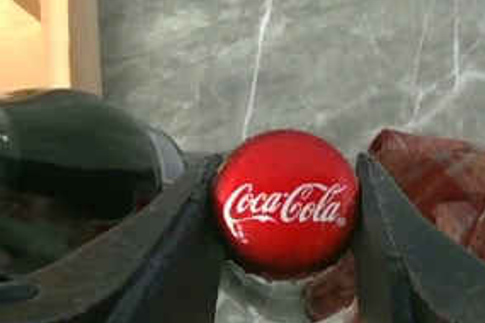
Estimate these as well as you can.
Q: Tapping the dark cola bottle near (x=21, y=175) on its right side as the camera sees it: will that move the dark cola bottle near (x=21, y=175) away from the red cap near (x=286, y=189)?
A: yes
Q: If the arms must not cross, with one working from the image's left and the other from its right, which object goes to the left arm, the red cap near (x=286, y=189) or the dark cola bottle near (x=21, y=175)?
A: the dark cola bottle
